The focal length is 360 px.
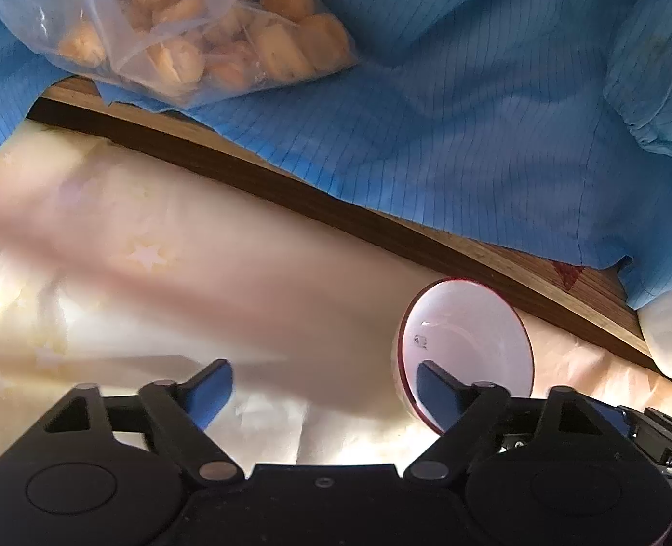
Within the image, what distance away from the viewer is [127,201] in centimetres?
17.9

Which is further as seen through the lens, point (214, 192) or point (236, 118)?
point (214, 192)

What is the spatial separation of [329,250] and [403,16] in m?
0.137

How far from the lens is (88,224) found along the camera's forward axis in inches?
6.65

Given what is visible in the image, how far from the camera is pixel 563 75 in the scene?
147 mm

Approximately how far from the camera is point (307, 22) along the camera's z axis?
0.479ft

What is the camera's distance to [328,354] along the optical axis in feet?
0.597

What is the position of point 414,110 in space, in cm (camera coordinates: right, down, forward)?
(4.2, -8.5, 17.1)

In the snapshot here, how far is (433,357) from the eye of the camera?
193mm

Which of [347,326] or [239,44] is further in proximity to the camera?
[347,326]

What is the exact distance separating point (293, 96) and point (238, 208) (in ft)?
0.229

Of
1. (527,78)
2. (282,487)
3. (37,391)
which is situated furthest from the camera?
(527,78)

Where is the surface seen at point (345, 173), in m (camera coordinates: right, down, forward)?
(0.004, -0.042, 0.149)

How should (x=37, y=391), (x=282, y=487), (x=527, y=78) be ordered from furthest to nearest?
1. (x=527, y=78)
2. (x=37, y=391)
3. (x=282, y=487)

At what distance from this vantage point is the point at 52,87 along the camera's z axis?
13.2cm

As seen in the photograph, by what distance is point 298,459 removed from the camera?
15.6 cm

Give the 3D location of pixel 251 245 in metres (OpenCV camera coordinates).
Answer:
(-0.046, -0.015, 0.191)

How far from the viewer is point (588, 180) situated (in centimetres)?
17.9

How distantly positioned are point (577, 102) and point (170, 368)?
0.855ft

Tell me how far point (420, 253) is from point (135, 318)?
0.514 ft

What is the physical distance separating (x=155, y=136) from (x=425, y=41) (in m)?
0.160

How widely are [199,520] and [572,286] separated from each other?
0.675ft
